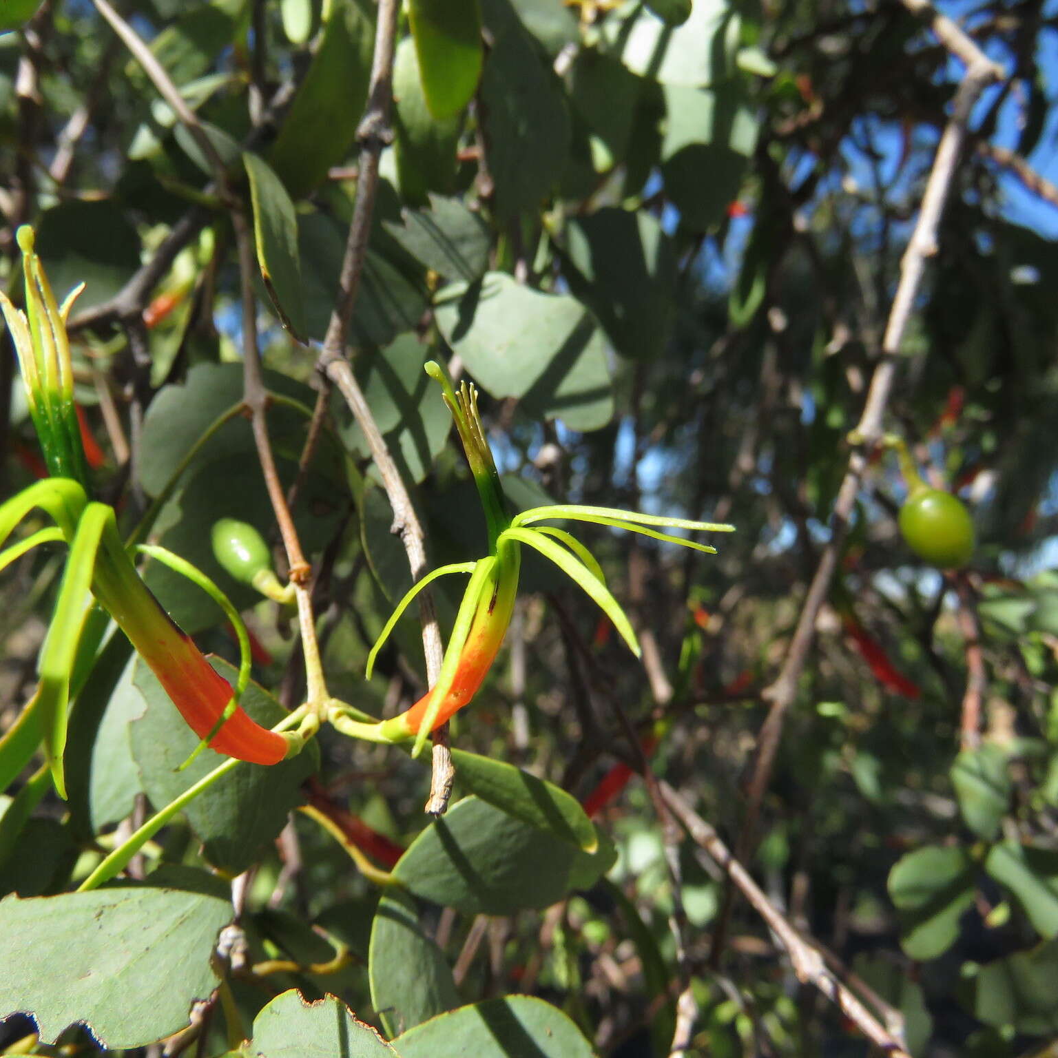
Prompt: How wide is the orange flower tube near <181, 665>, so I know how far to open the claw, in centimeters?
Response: Roughly 0.4 centimeters

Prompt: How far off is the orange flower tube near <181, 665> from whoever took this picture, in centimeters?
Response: Roughly 10.5 centimeters

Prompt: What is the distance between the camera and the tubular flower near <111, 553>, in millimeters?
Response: Roughly 100 millimeters

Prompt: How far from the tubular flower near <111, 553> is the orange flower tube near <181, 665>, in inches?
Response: Roughly 0.5 inches

